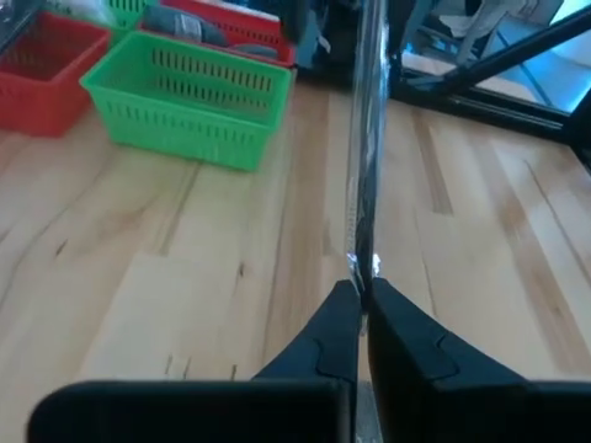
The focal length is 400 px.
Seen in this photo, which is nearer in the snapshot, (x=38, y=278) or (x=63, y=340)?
(x=63, y=340)

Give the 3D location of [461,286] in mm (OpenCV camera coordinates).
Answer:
(137, 53, 317)

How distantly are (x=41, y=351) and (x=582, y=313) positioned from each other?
0.397 metres

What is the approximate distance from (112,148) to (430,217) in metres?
0.290

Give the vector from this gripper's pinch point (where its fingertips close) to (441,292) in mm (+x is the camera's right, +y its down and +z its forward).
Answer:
(97, 36, 201)

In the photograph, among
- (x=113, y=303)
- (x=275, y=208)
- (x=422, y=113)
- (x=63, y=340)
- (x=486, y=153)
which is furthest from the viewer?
(x=422, y=113)

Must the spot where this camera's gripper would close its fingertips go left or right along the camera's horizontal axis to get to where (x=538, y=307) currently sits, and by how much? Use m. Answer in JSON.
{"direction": "right", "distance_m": 0.185}

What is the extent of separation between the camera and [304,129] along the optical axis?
43.1 cm

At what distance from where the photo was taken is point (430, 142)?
1.540ft

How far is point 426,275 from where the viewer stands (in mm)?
319

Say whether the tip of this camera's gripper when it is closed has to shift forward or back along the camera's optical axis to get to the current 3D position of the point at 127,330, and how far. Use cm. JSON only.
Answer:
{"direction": "forward", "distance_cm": 13.5}

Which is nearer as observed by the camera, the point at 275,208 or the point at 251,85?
the point at 275,208

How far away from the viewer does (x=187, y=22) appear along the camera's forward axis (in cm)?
41.6

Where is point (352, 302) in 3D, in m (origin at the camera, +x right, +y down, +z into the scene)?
(0.013, 0.018, 0.089)

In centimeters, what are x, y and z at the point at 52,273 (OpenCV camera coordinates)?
(-15.1, 3.3, 26.1)

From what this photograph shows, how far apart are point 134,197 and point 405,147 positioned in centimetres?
28.9

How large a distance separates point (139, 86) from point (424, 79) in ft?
1.159

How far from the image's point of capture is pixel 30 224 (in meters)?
0.284

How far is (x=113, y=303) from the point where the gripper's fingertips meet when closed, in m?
0.198

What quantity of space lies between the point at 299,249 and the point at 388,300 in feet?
0.739

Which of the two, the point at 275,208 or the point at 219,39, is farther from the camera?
the point at 219,39

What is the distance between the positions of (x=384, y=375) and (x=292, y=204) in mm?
271

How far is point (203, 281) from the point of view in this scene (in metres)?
0.277

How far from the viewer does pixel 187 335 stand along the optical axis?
0.248m

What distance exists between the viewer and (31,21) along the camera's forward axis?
0.367 metres

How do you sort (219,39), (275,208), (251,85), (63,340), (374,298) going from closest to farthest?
1. (374,298)
2. (63,340)
3. (275,208)
4. (251,85)
5. (219,39)

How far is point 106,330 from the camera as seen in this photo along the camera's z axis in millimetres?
241
